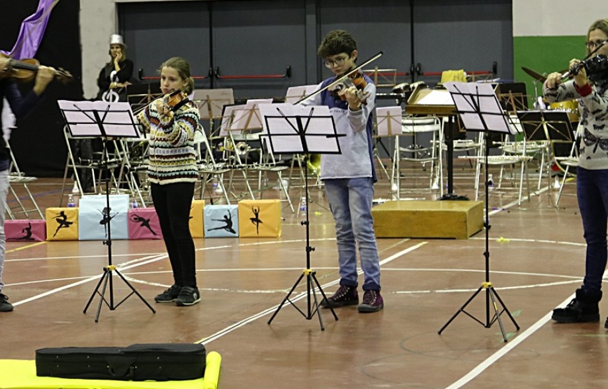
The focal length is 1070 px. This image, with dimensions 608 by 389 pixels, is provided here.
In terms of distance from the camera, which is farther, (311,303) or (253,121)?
(253,121)

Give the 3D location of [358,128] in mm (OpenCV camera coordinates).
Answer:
(321, -387, 6347)

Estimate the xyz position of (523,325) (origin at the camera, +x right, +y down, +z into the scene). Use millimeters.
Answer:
(1226, 727, 5984)

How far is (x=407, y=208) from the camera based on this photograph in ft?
33.1

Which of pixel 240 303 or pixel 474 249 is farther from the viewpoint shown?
pixel 474 249

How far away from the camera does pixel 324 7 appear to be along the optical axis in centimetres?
1946

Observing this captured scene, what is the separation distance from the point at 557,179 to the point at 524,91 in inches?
52.6

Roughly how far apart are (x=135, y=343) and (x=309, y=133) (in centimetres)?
154

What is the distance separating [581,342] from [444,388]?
116 cm

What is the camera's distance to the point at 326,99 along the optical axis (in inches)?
259

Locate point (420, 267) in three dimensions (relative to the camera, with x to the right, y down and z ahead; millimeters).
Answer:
(894, 559, 8229)

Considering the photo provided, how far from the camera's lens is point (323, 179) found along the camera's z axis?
21.3ft

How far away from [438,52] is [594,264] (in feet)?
44.9

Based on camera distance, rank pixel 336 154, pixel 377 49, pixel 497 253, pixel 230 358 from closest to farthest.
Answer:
pixel 230 358
pixel 336 154
pixel 497 253
pixel 377 49

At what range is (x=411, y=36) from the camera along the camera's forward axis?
19362 mm

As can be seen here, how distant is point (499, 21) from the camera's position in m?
19.1

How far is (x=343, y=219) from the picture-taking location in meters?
6.54

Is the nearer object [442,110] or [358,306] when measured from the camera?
[358,306]

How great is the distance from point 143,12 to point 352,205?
14.2m

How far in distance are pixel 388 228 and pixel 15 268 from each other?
3404mm

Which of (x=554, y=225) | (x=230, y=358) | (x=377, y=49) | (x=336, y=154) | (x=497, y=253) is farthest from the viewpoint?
(x=377, y=49)

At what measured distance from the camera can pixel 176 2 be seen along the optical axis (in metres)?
19.7

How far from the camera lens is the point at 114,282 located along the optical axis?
309 inches
